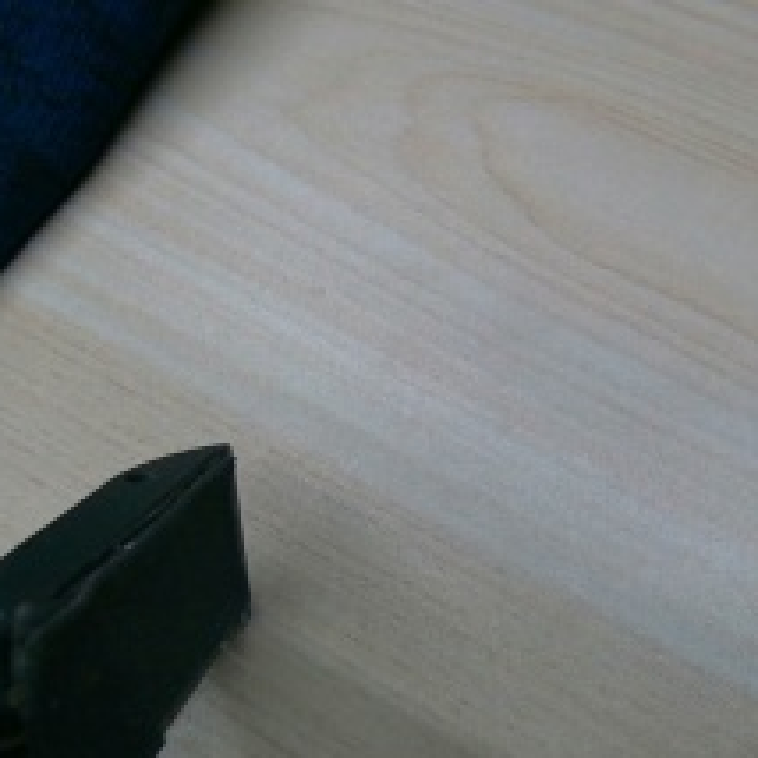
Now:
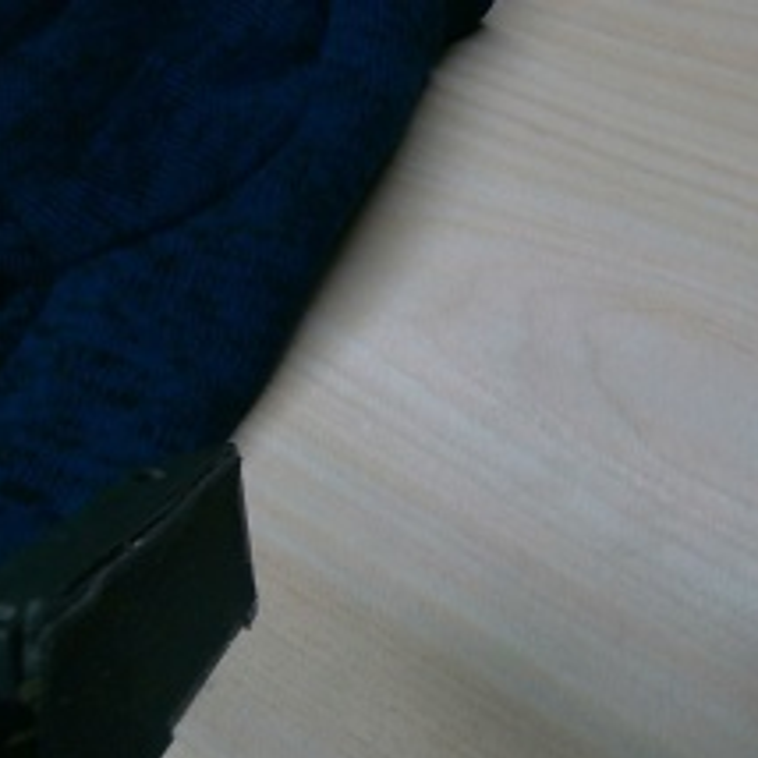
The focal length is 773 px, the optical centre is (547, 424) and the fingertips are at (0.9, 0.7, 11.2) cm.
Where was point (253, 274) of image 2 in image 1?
[72, 17]
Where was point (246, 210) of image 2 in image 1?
out of view
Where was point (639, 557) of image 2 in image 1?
[528, 340]
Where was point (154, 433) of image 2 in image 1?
out of view
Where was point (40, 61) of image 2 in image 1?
out of view
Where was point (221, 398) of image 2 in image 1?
[29, 162]
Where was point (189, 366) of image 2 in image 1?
out of view
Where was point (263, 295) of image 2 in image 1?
[85, 45]
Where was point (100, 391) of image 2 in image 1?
out of view
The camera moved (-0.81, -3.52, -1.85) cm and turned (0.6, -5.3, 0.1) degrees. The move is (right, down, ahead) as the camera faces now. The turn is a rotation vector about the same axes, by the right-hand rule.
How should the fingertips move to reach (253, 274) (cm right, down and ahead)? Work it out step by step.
In image 1: (72, 17)
Lens distortion: small
With the camera's turn undone = (72, 17) rotated by (-0.6, 5.3, -0.1) degrees = (167, 48)
Disparity in y = 48 − 274 = -226 px
Pixels from centre = 48 − 424 = -376 px
Depth = (focal length × move down − pixels from centre × move ahead) / disparity = (773 × (-3.52) − (-376) × (-1.85)) / (-226) = (-2720.96 − 695.6) / (-226) = -3416.56 / (-226) = 15.1 cm
Right of the camera = (x − centre x) × depth / focal length = (253 − 547) × 15.1 / 773 = -5.7 cm
Down from the camera = (y − centre y) × depth / focal length = (274 − 424) × 15.1 / 773 = -2.9 cm
Offset = (right, down, depth) − fingertips = (-5.7, -2.9, 15.1) − (0.9, 0.7, 11.2) = (-6.6, -3.6, 3.9) cm
Is that point where the fingertips would close? no
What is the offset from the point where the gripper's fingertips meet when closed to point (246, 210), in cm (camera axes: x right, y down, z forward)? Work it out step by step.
In image 1: out of view, so can't triangulate
Depth ≈ 15.8 cm
Right of the camera = (x − centre x) × depth / focal length = (246 − 547) × 15.8 / 773 = -6.2 cm
Down from the camera = (y − centre y) × depth / focal length = (210 − 424) × 15.8 / 773 = -4.4 cm
Offset = (right, down, depth) − fingertips = (-6.2, -4.4, 15.8) − (0.9, 0.7, 11.2) = (-7.1, -5.1, 4.6) cm
Is that point where the fingertips would close? no
